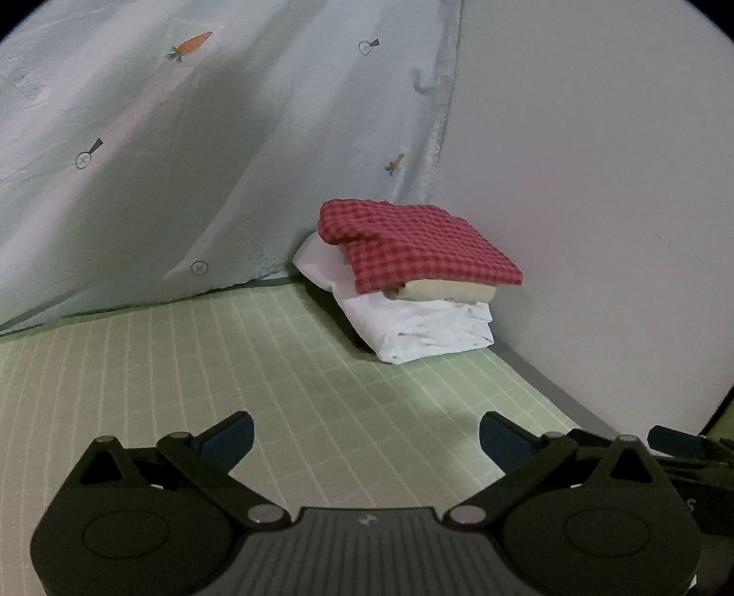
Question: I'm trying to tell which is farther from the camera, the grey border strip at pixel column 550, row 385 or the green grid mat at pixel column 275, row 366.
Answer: the grey border strip

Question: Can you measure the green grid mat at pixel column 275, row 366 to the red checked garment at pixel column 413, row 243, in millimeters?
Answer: around 254 mm

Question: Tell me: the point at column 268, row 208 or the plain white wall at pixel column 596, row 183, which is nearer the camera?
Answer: the plain white wall at pixel column 596, row 183

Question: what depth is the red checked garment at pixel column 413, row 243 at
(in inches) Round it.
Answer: around 18 in

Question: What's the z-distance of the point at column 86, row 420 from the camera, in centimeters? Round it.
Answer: around 30 cm

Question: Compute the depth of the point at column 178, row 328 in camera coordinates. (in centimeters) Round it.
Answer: around 49 cm

